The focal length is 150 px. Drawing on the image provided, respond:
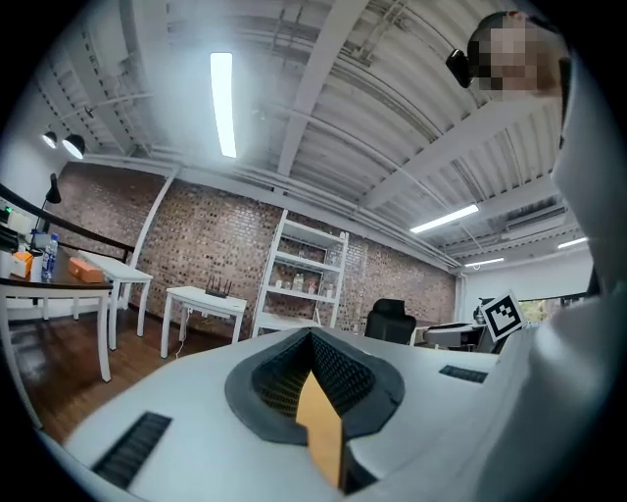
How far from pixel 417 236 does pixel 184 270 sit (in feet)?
15.11

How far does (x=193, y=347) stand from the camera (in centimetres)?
132.9

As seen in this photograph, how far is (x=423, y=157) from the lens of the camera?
1395mm

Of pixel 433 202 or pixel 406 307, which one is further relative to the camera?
pixel 406 307

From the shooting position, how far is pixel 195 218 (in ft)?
6.62

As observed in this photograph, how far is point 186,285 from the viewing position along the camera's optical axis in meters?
1.80

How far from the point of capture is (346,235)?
206.1cm

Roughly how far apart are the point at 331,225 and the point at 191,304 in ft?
8.01

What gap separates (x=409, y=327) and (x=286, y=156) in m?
2.26

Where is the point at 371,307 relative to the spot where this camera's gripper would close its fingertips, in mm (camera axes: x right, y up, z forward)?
(1177, -1097, 2622)

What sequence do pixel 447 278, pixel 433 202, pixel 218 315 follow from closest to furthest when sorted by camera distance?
1. pixel 218 315
2. pixel 433 202
3. pixel 447 278

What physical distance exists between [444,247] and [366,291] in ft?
9.97

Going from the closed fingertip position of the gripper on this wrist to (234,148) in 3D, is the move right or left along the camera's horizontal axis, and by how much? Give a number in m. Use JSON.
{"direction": "left", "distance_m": 0.879}

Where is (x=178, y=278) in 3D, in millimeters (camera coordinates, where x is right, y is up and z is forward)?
(-2000, -442, 1772)

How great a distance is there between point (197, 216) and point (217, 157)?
3.201 ft

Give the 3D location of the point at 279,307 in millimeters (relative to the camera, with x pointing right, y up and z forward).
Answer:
(-498, -888, 2170)

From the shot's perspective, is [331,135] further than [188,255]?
No

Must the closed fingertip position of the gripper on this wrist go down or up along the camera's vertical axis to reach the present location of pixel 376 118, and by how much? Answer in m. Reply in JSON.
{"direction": "up", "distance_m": 1.485}

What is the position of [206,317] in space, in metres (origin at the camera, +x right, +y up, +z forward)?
(-1.548, -0.991, 1.799)

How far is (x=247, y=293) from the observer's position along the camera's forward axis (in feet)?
6.83

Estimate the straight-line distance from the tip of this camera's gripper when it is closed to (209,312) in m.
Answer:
1.61

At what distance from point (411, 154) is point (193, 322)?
3.81 m

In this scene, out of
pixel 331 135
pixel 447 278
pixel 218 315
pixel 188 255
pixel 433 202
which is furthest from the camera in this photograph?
pixel 447 278

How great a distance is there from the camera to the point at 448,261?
3.63 meters

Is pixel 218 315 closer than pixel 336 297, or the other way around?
pixel 218 315

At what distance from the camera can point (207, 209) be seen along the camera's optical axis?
6.921 feet

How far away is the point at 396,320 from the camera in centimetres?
114.4
